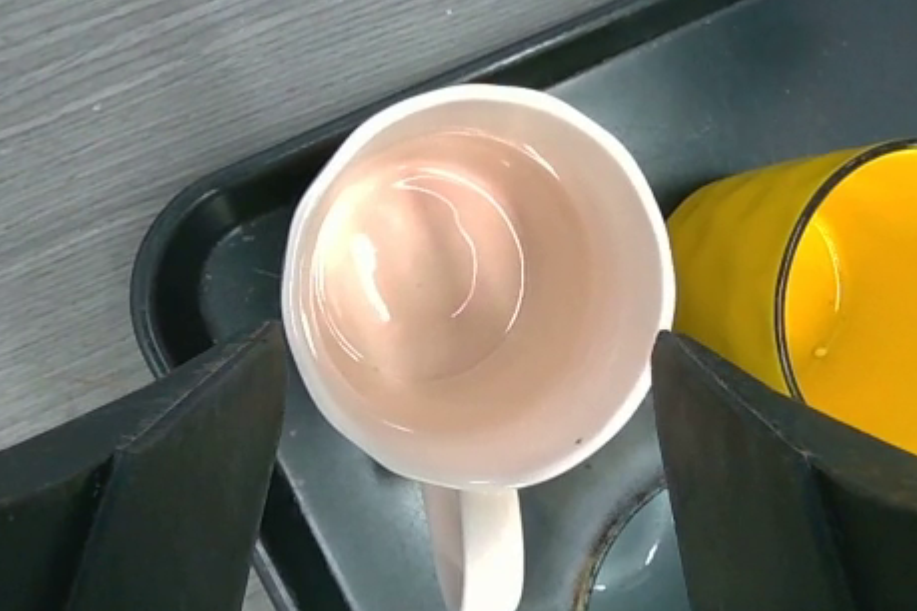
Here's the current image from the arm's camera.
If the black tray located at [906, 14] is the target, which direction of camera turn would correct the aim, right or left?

Right

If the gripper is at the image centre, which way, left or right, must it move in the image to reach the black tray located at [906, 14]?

Right

